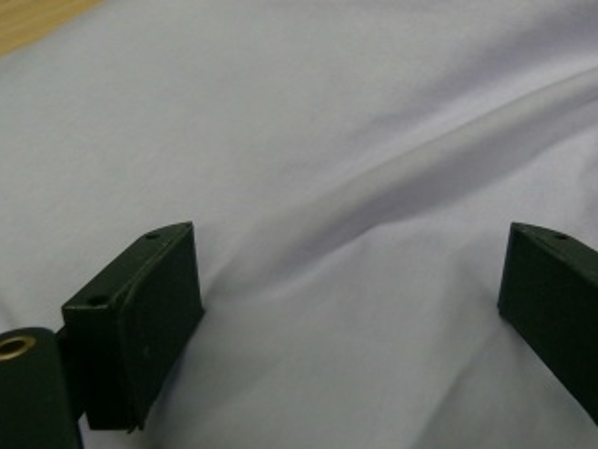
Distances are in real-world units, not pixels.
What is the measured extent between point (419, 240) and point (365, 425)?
0.046 m

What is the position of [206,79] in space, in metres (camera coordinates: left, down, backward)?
(0.034, -0.054, -0.151)

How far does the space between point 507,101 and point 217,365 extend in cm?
12.9

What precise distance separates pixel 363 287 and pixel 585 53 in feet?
0.451

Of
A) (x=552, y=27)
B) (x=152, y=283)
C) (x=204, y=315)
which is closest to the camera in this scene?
(x=152, y=283)

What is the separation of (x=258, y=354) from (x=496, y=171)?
85mm

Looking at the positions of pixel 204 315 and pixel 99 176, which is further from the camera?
pixel 99 176

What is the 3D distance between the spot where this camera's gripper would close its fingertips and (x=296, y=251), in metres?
0.019

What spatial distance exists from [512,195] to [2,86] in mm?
181

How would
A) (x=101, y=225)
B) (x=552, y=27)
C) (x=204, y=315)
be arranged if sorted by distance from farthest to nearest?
1. (x=552, y=27)
2. (x=101, y=225)
3. (x=204, y=315)

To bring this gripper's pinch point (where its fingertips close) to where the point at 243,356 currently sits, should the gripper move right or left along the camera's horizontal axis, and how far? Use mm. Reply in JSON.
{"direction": "left", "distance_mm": 25}

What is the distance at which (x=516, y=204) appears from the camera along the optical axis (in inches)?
4.34

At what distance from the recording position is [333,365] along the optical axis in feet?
0.290

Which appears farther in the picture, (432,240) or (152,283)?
(432,240)

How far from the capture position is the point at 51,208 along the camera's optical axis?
0.415 ft

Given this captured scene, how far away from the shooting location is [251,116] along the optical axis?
140mm

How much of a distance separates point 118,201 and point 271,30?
0.297ft

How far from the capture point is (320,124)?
0.446 ft

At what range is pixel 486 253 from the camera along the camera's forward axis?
100mm

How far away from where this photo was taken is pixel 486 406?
8.3 centimetres

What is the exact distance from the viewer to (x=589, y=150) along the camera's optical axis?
134mm

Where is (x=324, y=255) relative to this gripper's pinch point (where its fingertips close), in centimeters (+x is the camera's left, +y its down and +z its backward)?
(0.7, 0.0, 1.3)

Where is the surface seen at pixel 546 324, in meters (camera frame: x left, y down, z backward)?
(-0.049, 0.020, -0.078)

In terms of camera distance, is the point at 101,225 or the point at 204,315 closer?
the point at 204,315

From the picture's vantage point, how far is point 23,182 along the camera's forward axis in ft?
0.433

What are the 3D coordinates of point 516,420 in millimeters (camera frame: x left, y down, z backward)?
(-45, 40, -82)

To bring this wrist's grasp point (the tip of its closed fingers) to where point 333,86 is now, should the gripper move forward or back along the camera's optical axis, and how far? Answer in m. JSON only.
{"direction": "forward", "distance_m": 0.031}
